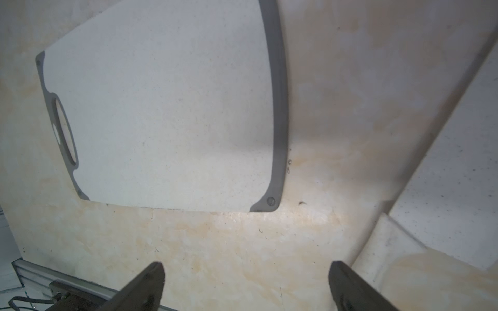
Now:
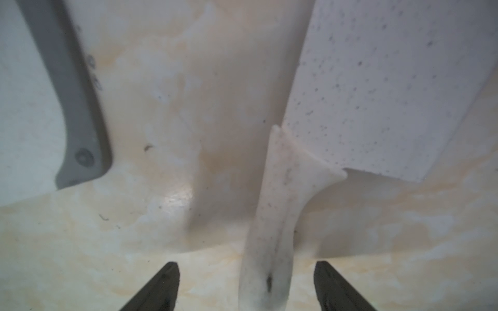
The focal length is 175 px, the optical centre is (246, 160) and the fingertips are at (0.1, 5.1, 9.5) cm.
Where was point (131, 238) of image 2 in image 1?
[270, 246]
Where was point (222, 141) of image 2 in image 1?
[345, 210]
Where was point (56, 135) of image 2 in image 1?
[262, 188]
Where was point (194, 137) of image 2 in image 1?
[330, 204]
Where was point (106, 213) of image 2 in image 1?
[262, 229]
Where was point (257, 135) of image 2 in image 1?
[369, 212]
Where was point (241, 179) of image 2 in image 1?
[351, 233]
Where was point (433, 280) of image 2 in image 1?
out of view
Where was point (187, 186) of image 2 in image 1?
[316, 228]
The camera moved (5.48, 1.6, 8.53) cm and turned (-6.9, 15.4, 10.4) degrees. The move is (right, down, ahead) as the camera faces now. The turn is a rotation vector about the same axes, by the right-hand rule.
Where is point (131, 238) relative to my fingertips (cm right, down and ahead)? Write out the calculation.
Same point in image 1: (270, 246)
Lens distortion: small
Corrected for the turn = (270, 246) rotated by (6.9, -15.4, -10.4) degrees = (235, 219)
Shift in x = 235 - 131 = 104 px
Pixels from centre = 235 - 246 = -11 px
Depth = (focal length * move right - pixels from centre * move ahead) / shift = (175 * 5.48 - (-11) * 8.53) / 104 = (959 - (-93.83)) / 104 = 1052.83 / 104 = 10.1 cm
Right of the camera ~ -6.7 cm
Down from the camera ~ 4.2 cm
From the fingertips = (right, down, depth) - fingertips = (-6.7, 4.2, 10.1) - (0.1, 5.1, 9.5) = (-6.8, -0.9, 0.6) cm
Between the fingers? no
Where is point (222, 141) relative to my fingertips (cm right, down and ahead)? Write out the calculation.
Same point in image 1: (345, 210)
Lens distortion: small
Corrected for the turn = (345, 210) rotated by (6.9, -15.4, -10.4) degrees = (293, 172)
Shift in x = 293 - 222 = 71 px
Pixels from centre = 293 - 246 = 47 px
Depth = (focal length * move right - pixels from centre * move ahead) / shift = (175 * 5.48 - 47 * 8.53) / 71 = (959 - 400.91) / 71 = 558.09 / 71 = 7.9 cm
Right of the camera = (x - centre x) * depth / focal length = (222 - 246) * 7.9 / 175 = -1.1 cm
Down from the camera = (y - centre y) * depth / focal length = (141 - 160) * 7.9 / 175 = -0.9 cm
From the fingertips = (right, down, depth) - fingertips = (-1.1, -0.9, 7.9) - (0.1, 5.1, 9.5) = (-1.2, -6.0, -1.6) cm
Between the fingers? no
